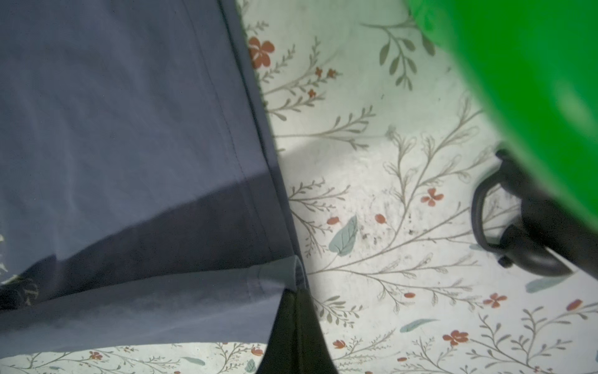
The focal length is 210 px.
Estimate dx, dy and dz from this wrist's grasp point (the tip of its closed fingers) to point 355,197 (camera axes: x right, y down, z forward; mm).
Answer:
(39, -41, 40)

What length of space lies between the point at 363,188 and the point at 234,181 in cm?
8.2

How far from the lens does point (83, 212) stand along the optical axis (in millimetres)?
138

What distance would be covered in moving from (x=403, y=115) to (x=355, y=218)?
65 mm

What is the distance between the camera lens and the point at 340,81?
11.0 cm

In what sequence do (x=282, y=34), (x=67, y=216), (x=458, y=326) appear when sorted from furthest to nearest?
(x=458, y=326) → (x=67, y=216) → (x=282, y=34)

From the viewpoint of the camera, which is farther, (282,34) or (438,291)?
(438,291)

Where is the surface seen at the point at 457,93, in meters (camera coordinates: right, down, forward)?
(0.083, -0.043, 0.108)

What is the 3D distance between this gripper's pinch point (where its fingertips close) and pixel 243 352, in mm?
167

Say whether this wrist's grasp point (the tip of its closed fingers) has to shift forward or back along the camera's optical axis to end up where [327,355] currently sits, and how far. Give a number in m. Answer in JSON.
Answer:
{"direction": "back", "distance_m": 0.035}

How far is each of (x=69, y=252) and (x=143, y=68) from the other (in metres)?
0.14

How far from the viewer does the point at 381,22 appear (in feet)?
0.33

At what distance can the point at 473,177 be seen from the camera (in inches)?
4.86

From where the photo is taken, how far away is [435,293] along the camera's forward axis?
0.16 m

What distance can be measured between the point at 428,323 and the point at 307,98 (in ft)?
0.63

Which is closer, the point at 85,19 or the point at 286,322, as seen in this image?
the point at 286,322

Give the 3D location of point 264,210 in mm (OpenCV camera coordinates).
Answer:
(-22, 18, 141)

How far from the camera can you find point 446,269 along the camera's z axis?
0.493 feet

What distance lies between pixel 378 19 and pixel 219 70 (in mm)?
83

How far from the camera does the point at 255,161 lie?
129 mm

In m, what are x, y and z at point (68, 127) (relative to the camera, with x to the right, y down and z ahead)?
(-0.135, -0.030, 0.123)

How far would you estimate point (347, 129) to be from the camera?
119 mm

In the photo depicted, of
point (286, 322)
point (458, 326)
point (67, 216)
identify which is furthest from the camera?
point (458, 326)

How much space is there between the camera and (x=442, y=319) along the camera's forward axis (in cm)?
17.0

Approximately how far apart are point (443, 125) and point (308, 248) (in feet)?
0.36

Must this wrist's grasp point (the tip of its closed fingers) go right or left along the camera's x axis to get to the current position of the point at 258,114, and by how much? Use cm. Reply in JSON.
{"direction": "left", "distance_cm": 2.1}

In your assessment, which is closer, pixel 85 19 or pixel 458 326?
pixel 85 19
